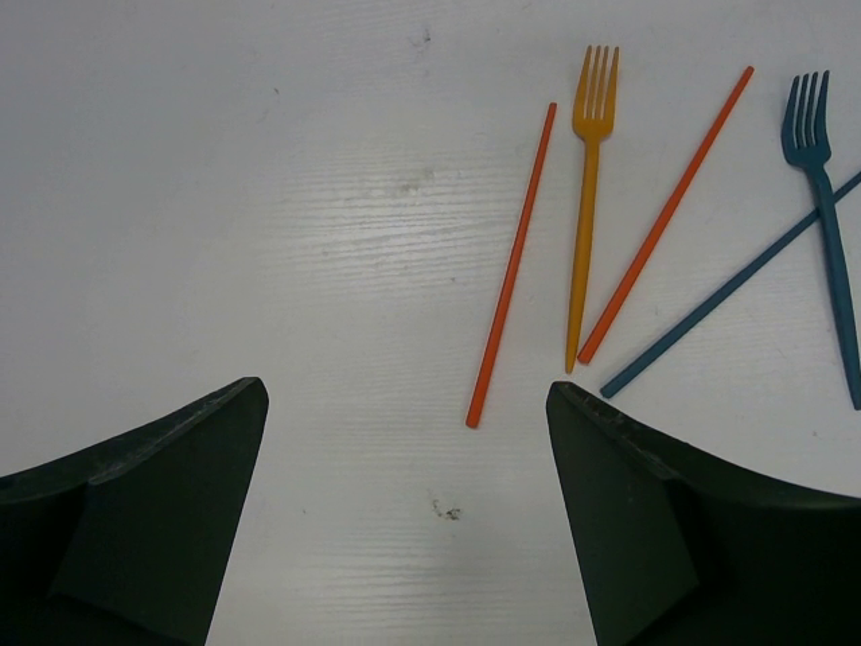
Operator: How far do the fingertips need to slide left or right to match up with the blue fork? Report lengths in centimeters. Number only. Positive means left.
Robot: -21
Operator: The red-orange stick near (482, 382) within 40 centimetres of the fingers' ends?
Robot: yep
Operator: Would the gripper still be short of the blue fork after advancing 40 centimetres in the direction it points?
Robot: nope
